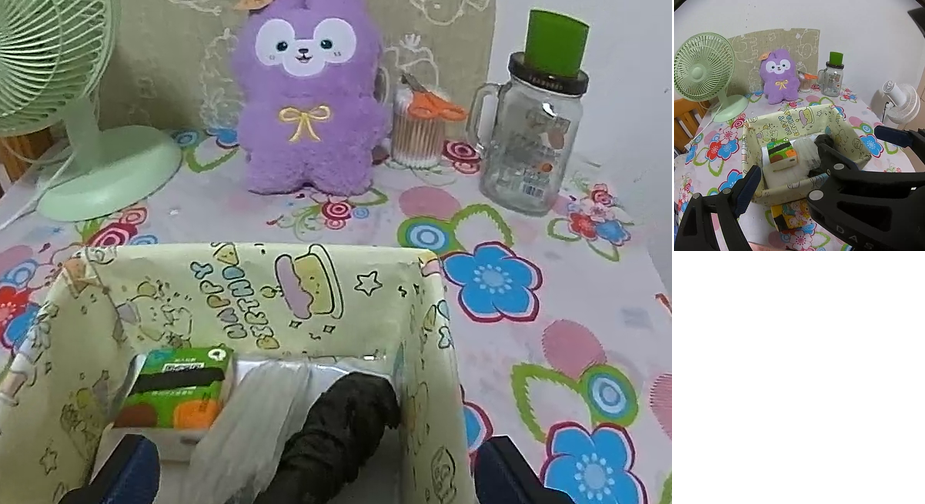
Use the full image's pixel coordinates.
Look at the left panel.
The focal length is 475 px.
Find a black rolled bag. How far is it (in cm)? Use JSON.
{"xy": [328, 452], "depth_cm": 20.8}
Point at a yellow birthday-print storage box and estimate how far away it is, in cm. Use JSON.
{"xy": [243, 282], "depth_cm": 24.7}
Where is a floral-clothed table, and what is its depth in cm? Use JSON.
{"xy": [589, 329], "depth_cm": 31.9}
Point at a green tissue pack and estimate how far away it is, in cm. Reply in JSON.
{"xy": [177, 393], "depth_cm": 23.6}
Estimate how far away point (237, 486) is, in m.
0.191
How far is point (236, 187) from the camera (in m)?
0.449
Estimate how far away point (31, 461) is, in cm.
18.4
